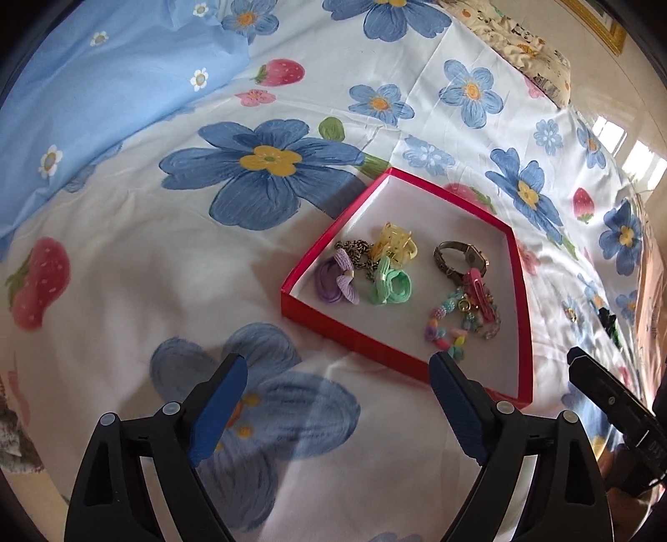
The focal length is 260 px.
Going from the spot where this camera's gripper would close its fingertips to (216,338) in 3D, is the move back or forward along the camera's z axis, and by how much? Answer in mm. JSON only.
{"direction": "forward", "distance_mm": 23}

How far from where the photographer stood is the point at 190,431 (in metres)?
0.061

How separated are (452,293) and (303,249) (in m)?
0.150

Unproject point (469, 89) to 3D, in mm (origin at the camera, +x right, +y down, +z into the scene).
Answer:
(301, -449, 404)

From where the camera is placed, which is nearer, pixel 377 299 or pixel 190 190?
pixel 377 299

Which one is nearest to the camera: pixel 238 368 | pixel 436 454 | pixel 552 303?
pixel 238 368

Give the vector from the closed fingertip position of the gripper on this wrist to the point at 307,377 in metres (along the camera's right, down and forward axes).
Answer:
(-0.017, 0.017, 0.008)

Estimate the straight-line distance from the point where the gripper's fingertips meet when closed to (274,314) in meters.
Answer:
0.067

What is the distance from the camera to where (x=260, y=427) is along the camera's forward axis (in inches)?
4.55

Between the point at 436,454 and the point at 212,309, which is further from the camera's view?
the point at 212,309

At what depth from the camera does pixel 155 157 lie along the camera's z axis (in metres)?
0.248

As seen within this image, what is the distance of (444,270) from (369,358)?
0.145 metres

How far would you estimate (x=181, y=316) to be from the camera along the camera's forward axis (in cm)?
15.6

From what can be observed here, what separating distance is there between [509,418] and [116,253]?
279 mm

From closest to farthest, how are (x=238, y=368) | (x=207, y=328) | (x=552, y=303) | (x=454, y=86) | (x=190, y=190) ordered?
(x=238, y=368) → (x=207, y=328) → (x=190, y=190) → (x=552, y=303) → (x=454, y=86)

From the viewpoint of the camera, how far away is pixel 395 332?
20.0cm

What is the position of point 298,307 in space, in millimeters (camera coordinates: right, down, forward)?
(-27, 15, 175)

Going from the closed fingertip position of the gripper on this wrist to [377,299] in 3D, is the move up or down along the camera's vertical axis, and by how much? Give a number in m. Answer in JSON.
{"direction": "up", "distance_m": 0.023}

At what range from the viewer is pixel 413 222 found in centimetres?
31.2

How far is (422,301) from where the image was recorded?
0.229 meters

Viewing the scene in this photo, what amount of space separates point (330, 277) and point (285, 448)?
137 mm

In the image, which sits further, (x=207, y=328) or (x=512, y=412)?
(x=207, y=328)

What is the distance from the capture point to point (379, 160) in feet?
1.271

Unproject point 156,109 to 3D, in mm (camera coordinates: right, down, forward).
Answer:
(-306, -297, 275)

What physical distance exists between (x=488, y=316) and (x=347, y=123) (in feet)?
1.321

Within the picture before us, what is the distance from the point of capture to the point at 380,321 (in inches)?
8.06

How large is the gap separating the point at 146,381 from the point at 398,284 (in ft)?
0.723
